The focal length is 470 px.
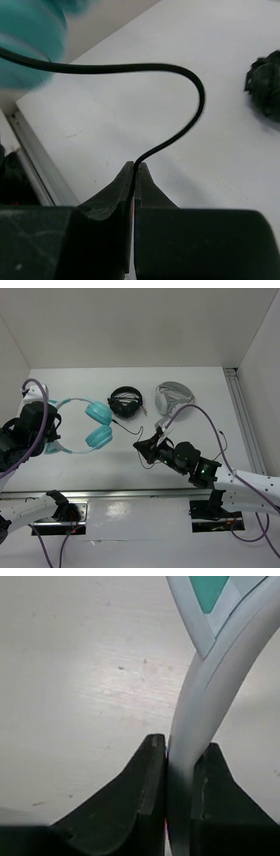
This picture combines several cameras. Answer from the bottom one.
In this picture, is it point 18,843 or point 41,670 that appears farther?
point 41,670

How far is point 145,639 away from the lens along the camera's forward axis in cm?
48.5

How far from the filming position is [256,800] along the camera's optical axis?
45.7 centimetres

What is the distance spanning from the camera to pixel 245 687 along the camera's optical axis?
0.463 metres

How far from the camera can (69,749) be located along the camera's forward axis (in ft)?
1.624

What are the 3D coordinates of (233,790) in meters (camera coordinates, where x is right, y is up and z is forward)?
(0.019, -0.015, 0.096)

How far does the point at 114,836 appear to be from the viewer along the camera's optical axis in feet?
0.244

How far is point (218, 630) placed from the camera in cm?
11.1

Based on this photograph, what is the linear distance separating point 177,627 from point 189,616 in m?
0.375

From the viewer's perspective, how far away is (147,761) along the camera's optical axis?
0.117 m

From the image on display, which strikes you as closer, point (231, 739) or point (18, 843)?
point (18, 843)

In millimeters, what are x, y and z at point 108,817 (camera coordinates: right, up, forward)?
(-5, -18, 84)

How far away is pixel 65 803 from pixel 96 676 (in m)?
0.132

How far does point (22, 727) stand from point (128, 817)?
1.435ft

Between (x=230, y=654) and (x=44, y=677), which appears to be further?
(x=44, y=677)

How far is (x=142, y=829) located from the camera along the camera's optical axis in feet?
0.257

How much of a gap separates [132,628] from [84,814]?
415mm

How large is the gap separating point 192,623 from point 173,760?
0.117 feet

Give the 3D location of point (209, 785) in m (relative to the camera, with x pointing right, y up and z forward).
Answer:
(0.015, -0.015, 0.099)

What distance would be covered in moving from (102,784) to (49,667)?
132 mm

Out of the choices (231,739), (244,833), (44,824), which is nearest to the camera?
(244,833)

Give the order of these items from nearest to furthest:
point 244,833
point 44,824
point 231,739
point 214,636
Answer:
point 244,833 → point 214,636 → point 231,739 → point 44,824

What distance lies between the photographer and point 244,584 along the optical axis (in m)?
0.107
